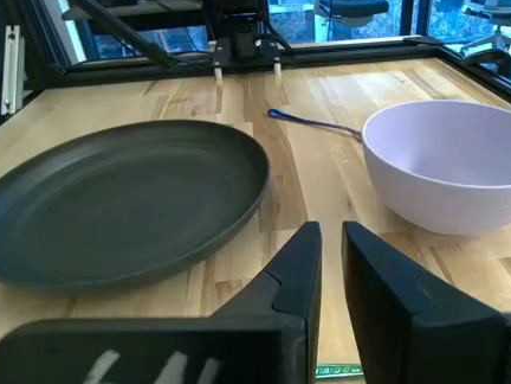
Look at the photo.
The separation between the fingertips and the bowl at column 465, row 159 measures 29.2 centimeters.
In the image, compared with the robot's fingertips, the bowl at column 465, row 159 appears higher.
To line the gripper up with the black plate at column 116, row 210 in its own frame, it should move 17.7 centimeters to the left and 10.0 centimeters down.
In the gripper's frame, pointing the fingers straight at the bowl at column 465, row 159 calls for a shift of 14.6 centimeters to the right and 6.0 centimeters down.
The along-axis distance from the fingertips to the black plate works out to 21.8 centimeters.
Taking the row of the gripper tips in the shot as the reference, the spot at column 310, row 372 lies below it.
